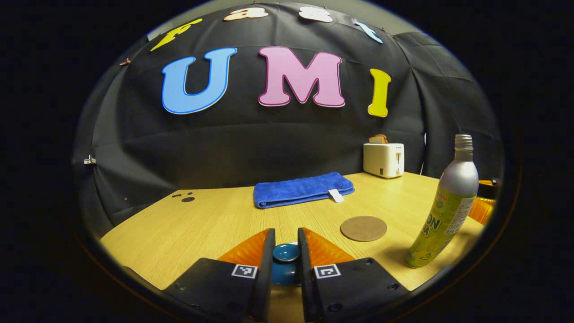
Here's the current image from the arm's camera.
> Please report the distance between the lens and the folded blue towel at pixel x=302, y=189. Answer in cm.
45.0
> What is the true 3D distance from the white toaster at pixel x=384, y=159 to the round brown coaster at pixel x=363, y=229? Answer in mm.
435
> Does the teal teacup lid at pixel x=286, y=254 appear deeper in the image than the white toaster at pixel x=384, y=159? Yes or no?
No
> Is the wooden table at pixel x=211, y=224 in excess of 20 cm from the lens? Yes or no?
Yes
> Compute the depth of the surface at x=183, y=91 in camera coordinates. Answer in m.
0.364
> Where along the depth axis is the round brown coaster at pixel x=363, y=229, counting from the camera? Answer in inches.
8.5
